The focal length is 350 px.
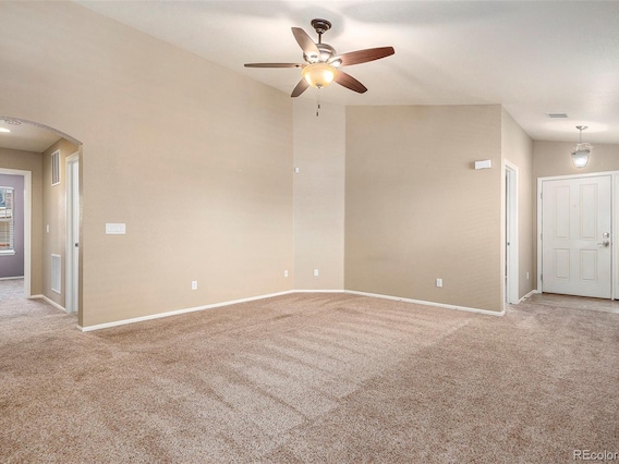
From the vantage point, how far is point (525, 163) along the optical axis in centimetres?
635

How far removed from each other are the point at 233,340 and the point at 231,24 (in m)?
3.47

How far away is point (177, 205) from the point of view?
4681 mm

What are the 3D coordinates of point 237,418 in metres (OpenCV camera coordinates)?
(-0.46, 1.18, 2.17)

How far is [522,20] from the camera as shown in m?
2.94

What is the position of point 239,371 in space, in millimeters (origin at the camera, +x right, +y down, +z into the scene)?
(-592, 1172, 2874)

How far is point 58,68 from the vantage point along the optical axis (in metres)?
3.59

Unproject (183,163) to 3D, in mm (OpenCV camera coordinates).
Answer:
(-1755, -947, 4742)

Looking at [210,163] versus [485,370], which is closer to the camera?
[485,370]

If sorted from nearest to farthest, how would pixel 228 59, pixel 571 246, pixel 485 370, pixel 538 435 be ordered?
pixel 538 435 < pixel 485 370 < pixel 228 59 < pixel 571 246

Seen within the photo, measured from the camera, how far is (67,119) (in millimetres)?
3678

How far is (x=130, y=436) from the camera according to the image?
1.97 meters

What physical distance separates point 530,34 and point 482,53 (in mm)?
540

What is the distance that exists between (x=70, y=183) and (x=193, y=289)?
2425 millimetres

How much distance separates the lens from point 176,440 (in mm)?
1938

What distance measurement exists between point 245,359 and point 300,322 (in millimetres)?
1336

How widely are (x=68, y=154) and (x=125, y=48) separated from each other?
1973mm

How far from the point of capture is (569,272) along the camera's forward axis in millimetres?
6535

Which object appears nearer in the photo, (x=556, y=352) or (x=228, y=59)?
(x=556, y=352)

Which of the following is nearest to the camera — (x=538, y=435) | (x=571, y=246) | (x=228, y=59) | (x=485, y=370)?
(x=538, y=435)

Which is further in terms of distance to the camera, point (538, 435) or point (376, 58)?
point (376, 58)

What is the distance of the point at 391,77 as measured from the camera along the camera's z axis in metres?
4.64

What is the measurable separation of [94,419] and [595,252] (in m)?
7.64
